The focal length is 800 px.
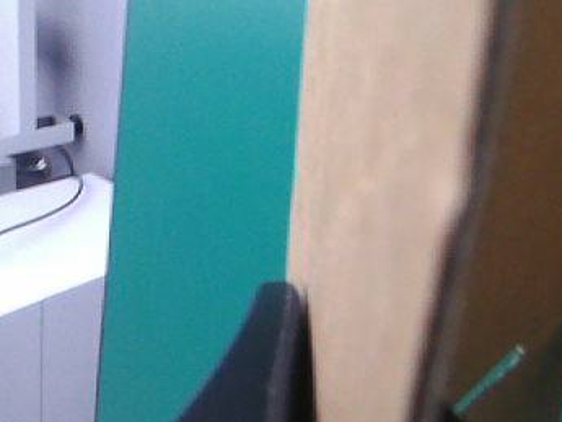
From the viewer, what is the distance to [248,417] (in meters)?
0.08

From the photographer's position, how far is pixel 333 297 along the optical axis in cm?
9.0

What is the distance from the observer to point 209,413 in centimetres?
8.4

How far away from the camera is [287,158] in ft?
1.48

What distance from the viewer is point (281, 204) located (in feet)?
1.52

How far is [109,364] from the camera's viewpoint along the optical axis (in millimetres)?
623

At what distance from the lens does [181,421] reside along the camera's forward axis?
0.273 ft
